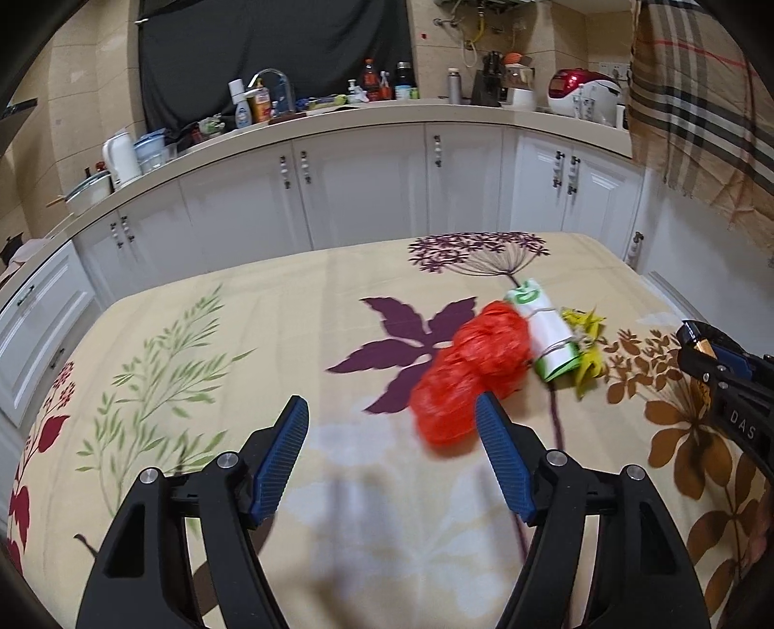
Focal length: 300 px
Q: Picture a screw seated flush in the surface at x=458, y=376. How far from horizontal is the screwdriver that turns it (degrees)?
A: roughly 76°
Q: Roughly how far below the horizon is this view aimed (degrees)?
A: roughly 39°
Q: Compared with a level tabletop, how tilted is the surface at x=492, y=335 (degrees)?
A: roughly 17°
